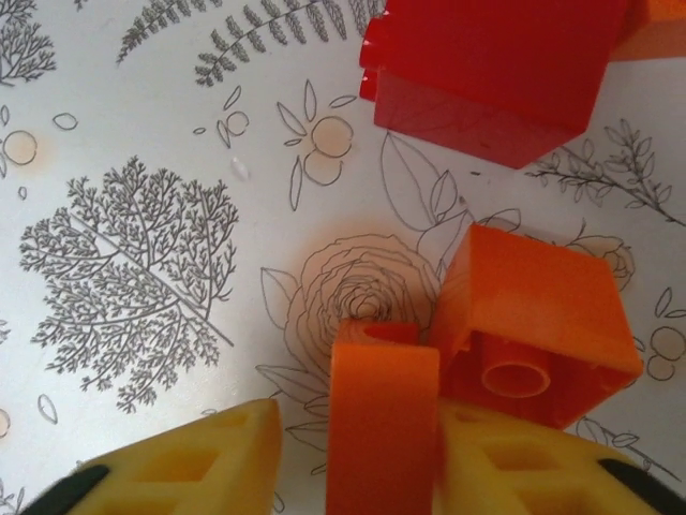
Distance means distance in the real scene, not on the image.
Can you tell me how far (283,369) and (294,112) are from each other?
0.213 feet

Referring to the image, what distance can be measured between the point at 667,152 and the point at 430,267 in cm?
6.5

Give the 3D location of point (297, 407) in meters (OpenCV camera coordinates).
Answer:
(-0.012, 0.038, 0.105)

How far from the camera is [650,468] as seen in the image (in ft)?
0.334

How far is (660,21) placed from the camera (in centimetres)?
8.5

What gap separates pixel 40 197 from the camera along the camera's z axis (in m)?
0.108

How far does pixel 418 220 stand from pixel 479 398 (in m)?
0.044

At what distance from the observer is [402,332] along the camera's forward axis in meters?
0.098

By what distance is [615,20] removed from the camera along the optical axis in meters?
0.073

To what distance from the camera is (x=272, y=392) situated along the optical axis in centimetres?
10.5

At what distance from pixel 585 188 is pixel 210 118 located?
96 millimetres

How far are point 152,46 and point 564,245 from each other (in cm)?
11.6

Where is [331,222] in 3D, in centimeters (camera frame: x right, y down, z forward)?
(-0.4, -0.9, 10.5)

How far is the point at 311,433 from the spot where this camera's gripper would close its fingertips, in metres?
0.018

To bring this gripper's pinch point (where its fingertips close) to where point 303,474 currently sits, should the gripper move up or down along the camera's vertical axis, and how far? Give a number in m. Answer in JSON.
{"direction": "down", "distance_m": 0.019}

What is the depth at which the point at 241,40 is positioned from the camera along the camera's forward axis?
0.106 m

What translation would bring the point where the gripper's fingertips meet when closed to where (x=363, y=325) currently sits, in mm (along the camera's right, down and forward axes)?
(3, -20, 5)

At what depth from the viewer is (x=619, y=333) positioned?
7.5 centimetres

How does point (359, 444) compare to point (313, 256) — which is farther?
point (313, 256)

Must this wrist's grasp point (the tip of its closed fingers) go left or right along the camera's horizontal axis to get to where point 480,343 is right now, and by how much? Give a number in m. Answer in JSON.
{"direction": "right", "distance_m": 0.026}

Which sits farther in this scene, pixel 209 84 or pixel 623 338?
pixel 209 84

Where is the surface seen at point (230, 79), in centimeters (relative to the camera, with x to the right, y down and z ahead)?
(-2.9, -4.5, 10.6)

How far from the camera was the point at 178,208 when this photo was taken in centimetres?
10.6

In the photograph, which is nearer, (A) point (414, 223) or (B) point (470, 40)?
(B) point (470, 40)
